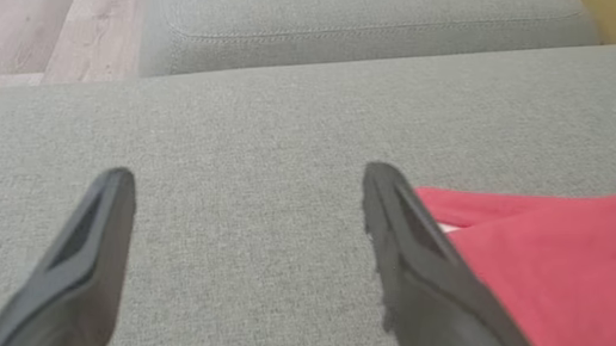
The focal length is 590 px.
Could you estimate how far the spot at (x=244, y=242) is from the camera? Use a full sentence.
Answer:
The picture puts the spot at (x=244, y=242) at a depth of 309 millimetres.
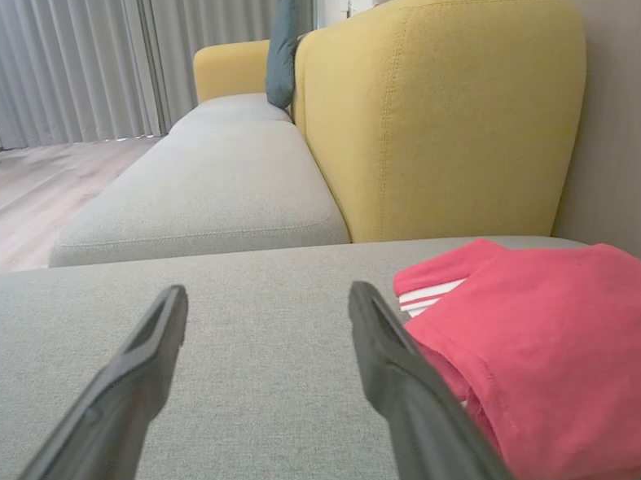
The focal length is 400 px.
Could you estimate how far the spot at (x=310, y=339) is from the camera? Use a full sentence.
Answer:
The picture puts the spot at (x=310, y=339) at a depth of 342 millimetres.
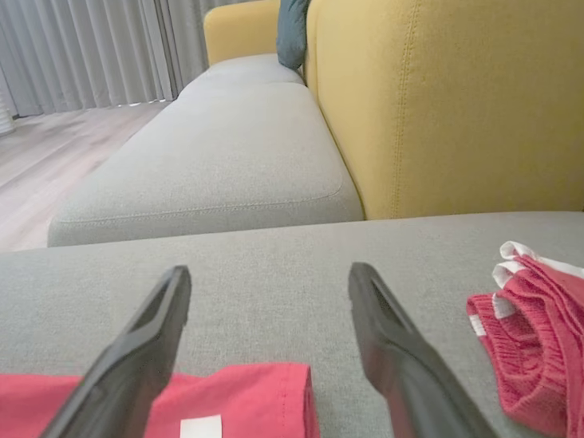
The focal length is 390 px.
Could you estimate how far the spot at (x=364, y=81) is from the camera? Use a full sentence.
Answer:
The picture puts the spot at (x=364, y=81) at a depth of 648 millimetres.
